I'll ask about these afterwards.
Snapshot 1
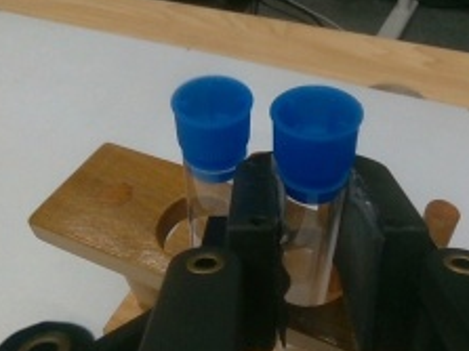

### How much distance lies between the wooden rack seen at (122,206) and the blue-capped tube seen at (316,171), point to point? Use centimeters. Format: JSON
{"estimate_cm": 7.1}

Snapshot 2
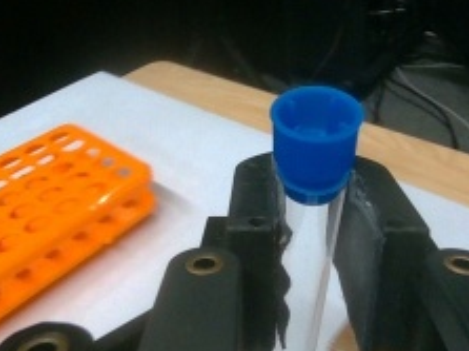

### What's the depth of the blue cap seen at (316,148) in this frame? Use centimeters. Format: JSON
{"estimate_cm": 6.8}

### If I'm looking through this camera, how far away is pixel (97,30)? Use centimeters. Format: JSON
{"estimate_cm": 135.3}

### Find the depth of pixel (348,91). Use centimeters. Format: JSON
{"estimate_cm": 167.2}

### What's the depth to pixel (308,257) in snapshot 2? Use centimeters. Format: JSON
{"estimate_cm": 8.5}

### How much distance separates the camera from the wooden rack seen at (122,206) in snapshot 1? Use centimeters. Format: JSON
{"estimate_cm": 12.8}

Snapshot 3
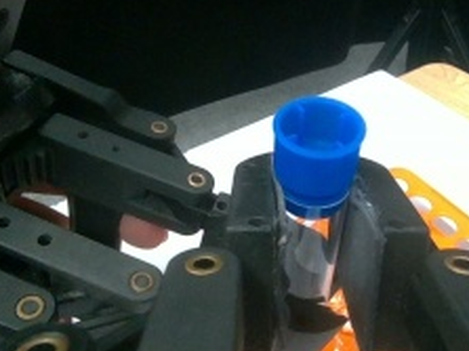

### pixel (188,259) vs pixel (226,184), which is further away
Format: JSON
{"estimate": "pixel (226,184)"}

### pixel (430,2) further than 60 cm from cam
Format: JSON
{"estimate": true}

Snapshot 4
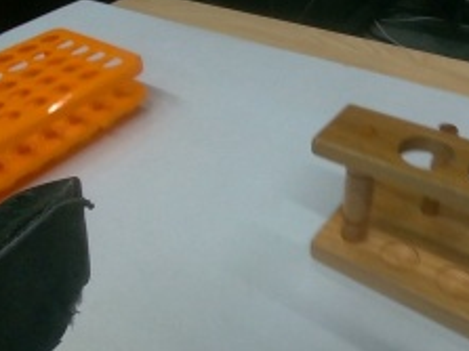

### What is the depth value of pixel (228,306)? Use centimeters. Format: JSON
{"estimate_cm": 24.2}

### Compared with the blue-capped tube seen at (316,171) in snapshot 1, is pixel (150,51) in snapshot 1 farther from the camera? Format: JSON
{"estimate": true}

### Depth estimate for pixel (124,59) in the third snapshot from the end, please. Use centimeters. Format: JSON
{"estimate_cm": 147.3}

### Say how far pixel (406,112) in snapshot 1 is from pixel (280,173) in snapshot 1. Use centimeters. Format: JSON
{"estimate_cm": 22.2}

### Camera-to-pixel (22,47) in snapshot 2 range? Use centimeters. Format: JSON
{"estimate_cm": 117.1}

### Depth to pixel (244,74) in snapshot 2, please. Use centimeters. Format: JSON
{"estimate_cm": 162.7}

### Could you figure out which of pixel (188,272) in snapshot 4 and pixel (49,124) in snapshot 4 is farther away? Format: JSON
{"estimate": "pixel (49,124) in snapshot 4"}

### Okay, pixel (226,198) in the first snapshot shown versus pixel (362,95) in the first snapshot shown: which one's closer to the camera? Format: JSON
{"estimate": "pixel (226,198) in the first snapshot shown"}

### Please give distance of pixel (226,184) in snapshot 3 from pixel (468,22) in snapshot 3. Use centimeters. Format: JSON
{"estimate_cm": 128.4}

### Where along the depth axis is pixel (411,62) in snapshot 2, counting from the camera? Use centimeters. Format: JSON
{"estimate_cm": 194.0}

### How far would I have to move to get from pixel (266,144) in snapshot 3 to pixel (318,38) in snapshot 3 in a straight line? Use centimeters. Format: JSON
{"estimate_cm": 96.0}

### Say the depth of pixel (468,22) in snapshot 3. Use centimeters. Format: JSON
{"estimate_cm": 135.5}

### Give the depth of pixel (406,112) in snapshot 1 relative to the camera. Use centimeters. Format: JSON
{"estimate_cm": 27.3}

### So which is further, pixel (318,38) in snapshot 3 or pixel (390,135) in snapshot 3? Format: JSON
{"estimate": "pixel (318,38) in snapshot 3"}

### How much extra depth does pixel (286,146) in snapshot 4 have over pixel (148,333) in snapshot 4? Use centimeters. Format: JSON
{"estimate_cm": 10.2}

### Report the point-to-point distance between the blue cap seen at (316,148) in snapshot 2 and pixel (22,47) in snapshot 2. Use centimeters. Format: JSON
{"estimate_cm": 127.0}

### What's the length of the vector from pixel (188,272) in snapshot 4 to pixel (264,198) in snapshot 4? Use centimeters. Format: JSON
{"estimate_cm": 7.1}

